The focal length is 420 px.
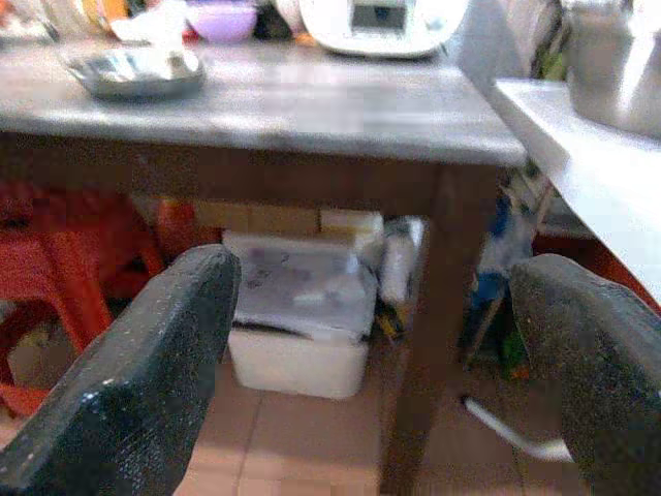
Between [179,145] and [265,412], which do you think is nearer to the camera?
[179,145]

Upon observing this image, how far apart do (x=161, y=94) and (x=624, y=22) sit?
18.60 inches

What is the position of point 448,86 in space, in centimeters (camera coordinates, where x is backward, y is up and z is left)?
(-59.0, 22.2, -16.9)

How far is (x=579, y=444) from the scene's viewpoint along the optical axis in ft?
0.245

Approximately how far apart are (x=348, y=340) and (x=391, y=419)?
0.246 meters

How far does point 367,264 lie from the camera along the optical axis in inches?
40.03

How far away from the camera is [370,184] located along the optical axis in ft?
1.363

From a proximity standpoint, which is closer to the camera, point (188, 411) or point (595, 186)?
point (188, 411)

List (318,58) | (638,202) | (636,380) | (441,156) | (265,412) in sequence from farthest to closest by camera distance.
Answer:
(265,412) > (318,58) > (441,156) > (638,202) > (636,380)

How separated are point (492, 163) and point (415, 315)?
20.7 centimetres

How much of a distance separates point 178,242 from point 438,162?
2.891 feet

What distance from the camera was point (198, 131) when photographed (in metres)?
0.397

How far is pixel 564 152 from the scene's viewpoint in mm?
406

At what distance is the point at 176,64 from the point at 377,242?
0.647 meters

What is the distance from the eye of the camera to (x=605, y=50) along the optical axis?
426mm

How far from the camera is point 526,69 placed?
100.7cm

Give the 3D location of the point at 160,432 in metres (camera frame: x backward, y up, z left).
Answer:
(-0.065, -0.030, 0.026)

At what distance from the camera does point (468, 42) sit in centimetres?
99.1

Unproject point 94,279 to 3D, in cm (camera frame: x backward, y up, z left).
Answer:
(-76.0, -6.7, 42.9)

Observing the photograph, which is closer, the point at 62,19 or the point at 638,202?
the point at 638,202

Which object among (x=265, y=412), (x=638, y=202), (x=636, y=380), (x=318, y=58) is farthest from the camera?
(x=265, y=412)

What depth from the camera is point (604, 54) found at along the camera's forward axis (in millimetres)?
430
